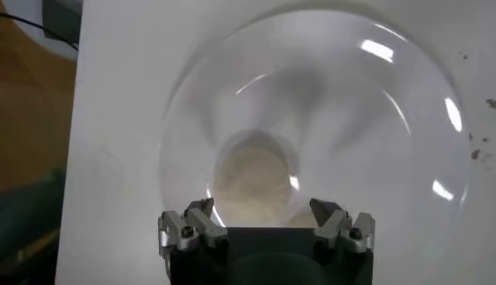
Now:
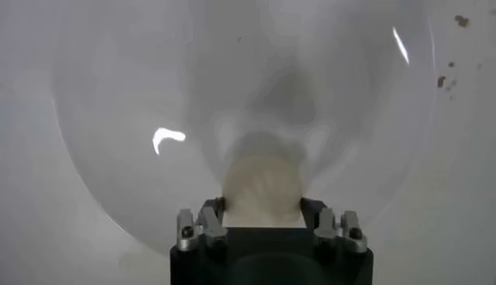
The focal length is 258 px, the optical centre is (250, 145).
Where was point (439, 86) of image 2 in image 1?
[474, 158]
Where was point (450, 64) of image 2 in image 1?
[484, 140]
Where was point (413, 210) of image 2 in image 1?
[455, 267]
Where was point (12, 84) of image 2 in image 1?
[124, 156]
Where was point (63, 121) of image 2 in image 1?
[163, 188]
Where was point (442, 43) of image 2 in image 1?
[475, 121]
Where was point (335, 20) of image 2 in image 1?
[378, 107]
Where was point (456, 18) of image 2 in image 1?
[488, 101]
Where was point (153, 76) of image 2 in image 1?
[229, 151]
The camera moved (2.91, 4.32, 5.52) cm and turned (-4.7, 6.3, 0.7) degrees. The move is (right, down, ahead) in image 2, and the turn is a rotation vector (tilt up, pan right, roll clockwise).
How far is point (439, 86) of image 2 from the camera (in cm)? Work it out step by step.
In image 1: (474, 158)
Lens distortion: small
Corrected for the turn = (474, 158) rotated by (4.7, -6.3, -0.7) degrees = (428, 134)
Parallax in y = 134 - 86 = 48 px
Pixels from centre = 134 - 145 = -11 px
Depth = (focal length × move down - pixels from centre × move ahead) / parallax = (258 × 4.32 - (-11) × 5.52) / 48 = (1114.56 - (-60.72)) / 48 = 1175.28 / 48 = 24.5 cm
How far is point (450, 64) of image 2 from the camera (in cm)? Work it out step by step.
In image 1: (484, 140)
Lens distortion: small
Corrected for the turn = (484, 140) rotated by (4.7, -6.3, -0.7) degrees = (438, 118)
Parallax in y = 118 - 64 = 54 px
Pixels from centre = 118 - 145 = -27 px
Depth = (focal length × move down - pixels from centre × move ahead) / parallax = (258 × 4.32 - (-27) × 5.52) / 54 = (1114.56 - (-149.04)) / 54 = 1263.6 / 54 = 23.4 cm
